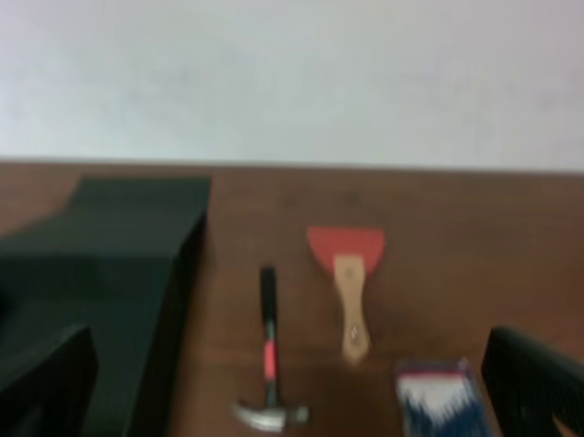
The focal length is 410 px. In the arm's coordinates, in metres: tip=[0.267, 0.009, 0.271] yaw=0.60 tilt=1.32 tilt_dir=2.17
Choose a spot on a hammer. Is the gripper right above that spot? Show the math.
Hammer: pixel (269, 418)
Spot straight below the gripper: below the image
Gap right in the image ≈ -0.013 m
Gap up in the image ≈ 0.106 m
Image right, in the arm's axes = (cos(yaw), sin(yaw)) = (cos(0.60), sin(0.60)) = (0.825, 0.565)
Image up, in the arm's axes = (-sin(yaw), cos(yaw)) = (-0.565, 0.825)
Move = gap right · image right + gap up · image up = -0.013 · (0.825, 0.565) + 0.106 · (-0.565, 0.825) = (-0.071, 0.080) m
Target = tip + move = (0.267, 0.009) + (-0.071, 0.080) = (0.196, 0.089) m
Distance to move = √((-0.071)² + 0.080²) = 0.107 m
Lined up (within 0.02 m)? 0.107 ≥ 0.02, so no
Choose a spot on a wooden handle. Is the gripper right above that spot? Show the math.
Wooden handle: pixel (349, 269)
Spot straight below the gripper: below the image
Gap right in the image ≈ 0.072 m
Gap up in the image ≈ 0.265 m
Image right, in the arm's axes = (cos(yaw), sin(yaw)) = (cos(0.60), sin(0.60)) = (0.825, 0.565)
Image up, in the arm's axes = (-sin(yaw), cos(yaw)) = (-0.565, 0.825)
Move = gap right · image right + gap up · image up = 0.072 · (0.825, 0.565) + 0.265 · (-0.565, 0.825) = (-0.090, 0.259) m
Target = tip + move = (0.267, 0.009) + (-0.090, 0.259) = (0.177, 0.268) m
Distance to move = √((-0.090)² + 0.259²) = 0.274 m
Lined up (within 0.02 m)? 0.274 ≥ 0.02, so no
